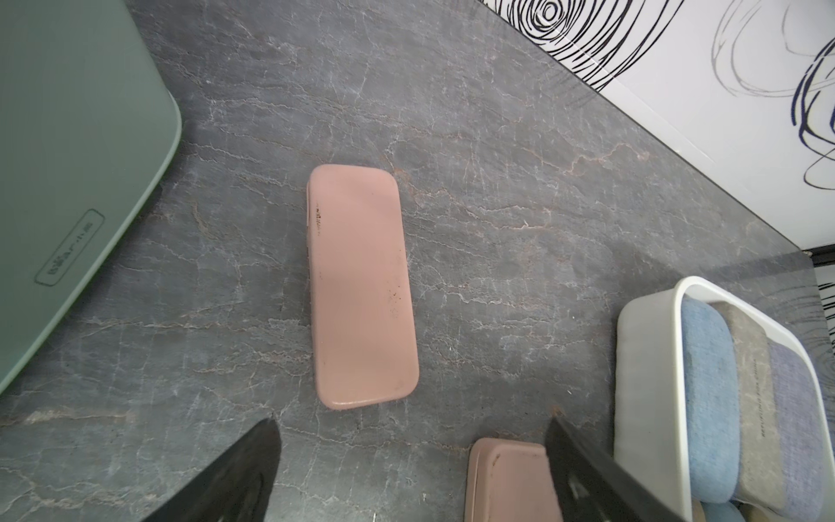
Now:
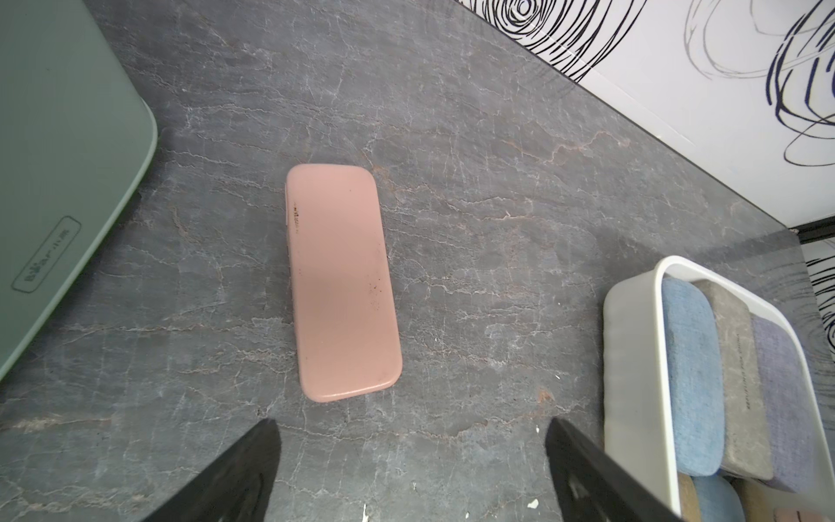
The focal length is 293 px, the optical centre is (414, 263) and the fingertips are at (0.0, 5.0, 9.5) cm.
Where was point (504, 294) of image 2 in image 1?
[519, 305]
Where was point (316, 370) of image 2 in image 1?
[332, 375]
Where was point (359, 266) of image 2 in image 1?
[379, 271]
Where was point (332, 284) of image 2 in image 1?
[351, 288]
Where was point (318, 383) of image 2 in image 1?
[335, 389]
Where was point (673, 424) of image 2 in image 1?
[688, 450]
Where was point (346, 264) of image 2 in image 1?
[366, 269]
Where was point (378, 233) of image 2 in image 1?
[399, 238]
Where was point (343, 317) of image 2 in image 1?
[361, 323]
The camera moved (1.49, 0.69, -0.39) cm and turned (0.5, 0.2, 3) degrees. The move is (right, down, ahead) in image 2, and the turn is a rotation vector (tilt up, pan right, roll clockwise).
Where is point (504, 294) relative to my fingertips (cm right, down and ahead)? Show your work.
In image 1: (519, 305)
Lens distortion: small
Without the rotation = (519, 305) rotated by (-0.5, -0.2, -3) degrees = (520, 302)
Shift in x = 520 - 504 = 16 px
Pixels from centre = 520 - 414 = 106 px
Depth = (focal length · move right - pixels from centre · move ahead) / shift = (293 · 1.49 - 106 · (-0.39)) / 16 = (436.57 - (-41.34)) / 16 = 477.91 / 16 = 29.9 cm
Right of the camera ≈ 9.2 cm
Down from the camera ≈ 2.9 cm
Offset = (right, down, depth) - fingertips = (9.2, 2.9, 29.9) - (0.0, 5.0, 9.5) = (9.2, -2.1, 20.4) cm
Between the fingers? no
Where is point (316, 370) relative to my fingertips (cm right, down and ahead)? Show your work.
In image 1: (332, 375)
Lens distortion: small
Without the rotation = (332, 375) rotated by (-0.5, -0.2, -3) degrees = (337, 382)
Shift in x = 337 - 316 = 21 px
Pixels from centre = 337 - 414 = -77 px
Depth = (focal length · move right - pixels from centre · move ahead) / shift = (293 · 1.49 - (-77) · (-0.39)) / 21 = (436.57 - 30.03) / 21 = 406.54 / 21 = 19.4 cm
Right of the camera ≈ -6.5 cm
Down from the camera ≈ 6.6 cm
Offset = (right, down, depth) - fingertips = (-6.5, 6.6, 19.4) - (0.0, 5.0, 9.5) = (-6.5, 1.6, 9.9) cm
Between the fingers? no
